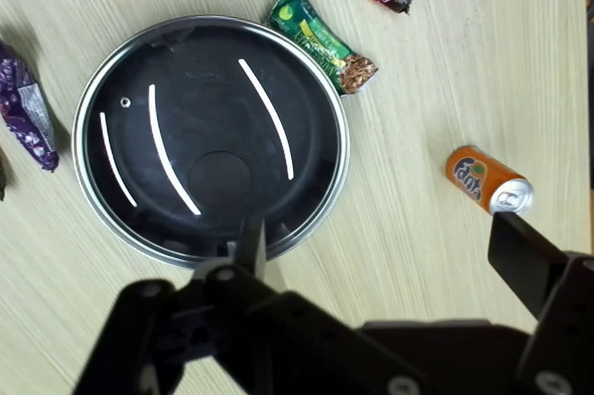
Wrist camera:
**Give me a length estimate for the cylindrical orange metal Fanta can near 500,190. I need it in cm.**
About 11.6 centimeters.

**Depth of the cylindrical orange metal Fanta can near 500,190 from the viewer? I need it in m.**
About 0.456 meters.

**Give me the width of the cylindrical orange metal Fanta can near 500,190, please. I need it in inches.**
About 2.1 inches.

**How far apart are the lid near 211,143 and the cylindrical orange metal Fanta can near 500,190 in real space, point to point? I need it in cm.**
About 32.5 centimeters.

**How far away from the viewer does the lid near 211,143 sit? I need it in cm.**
About 49.0 centimeters.

